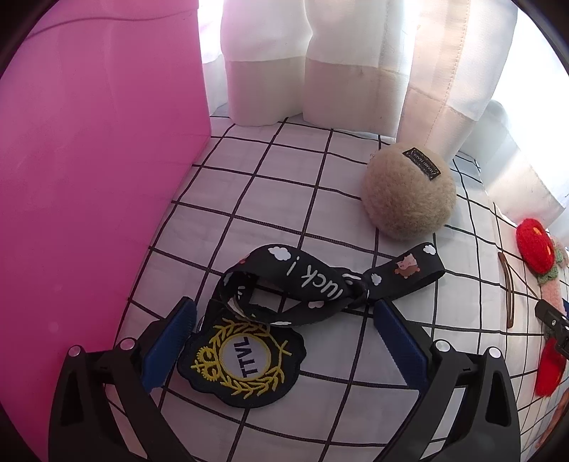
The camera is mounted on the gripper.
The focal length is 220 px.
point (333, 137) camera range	18.2 cm
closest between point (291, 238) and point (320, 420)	point (320, 420)
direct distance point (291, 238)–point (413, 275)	7.6 cm
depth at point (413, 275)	10.7 cm
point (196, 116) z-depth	14.1 cm
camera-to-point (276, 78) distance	15.0 cm
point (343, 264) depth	12.5 cm
